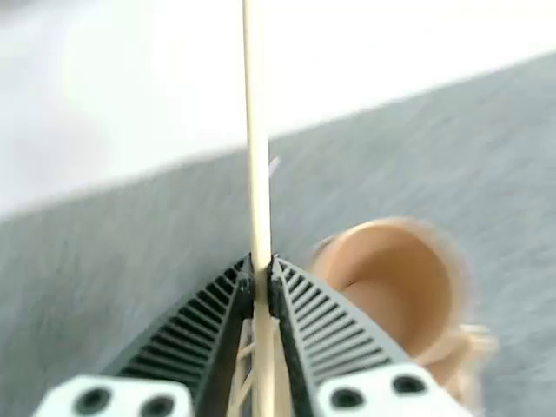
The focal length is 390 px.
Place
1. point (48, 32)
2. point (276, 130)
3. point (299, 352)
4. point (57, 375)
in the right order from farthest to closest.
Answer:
point (276, 130) → point (57, 375) → point (48, 32) → point (299, 352)

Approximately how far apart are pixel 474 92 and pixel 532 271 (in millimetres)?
227

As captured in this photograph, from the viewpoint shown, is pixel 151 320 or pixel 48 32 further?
pixel 151 320

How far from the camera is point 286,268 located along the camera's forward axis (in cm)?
12.7

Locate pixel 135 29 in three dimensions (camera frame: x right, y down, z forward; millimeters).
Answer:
(-122, -152, 335)

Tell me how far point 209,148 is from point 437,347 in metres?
0.35

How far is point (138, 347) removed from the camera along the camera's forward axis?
8.9 cm

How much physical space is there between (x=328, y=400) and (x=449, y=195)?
38.9 centimetres

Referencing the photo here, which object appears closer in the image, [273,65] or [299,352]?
[299,352]

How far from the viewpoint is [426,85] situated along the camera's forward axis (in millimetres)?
479

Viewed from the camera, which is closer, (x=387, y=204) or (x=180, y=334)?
(x=180, y=334)

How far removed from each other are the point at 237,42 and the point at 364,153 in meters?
0.19

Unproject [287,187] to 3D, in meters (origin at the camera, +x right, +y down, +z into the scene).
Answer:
(0.010, -0.023, 0.450)

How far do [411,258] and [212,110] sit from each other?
284 millimetres

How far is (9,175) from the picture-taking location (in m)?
0.43

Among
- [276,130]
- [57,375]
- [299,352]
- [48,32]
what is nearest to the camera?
[299,352]

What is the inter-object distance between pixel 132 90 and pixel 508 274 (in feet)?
1.31

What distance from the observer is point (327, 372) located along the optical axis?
0.269ft

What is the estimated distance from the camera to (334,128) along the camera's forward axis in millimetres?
481

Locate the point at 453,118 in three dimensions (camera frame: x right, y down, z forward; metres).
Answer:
(0.205, -0.105, 0.464)

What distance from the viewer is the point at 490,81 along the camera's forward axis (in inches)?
18.98

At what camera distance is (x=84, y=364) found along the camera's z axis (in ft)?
1.23

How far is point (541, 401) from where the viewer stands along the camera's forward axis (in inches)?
12.29
